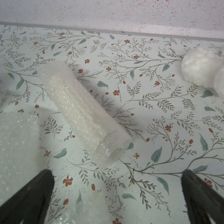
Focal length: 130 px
the back roll at [80, 117] distance (gripper tips)	15.9cm
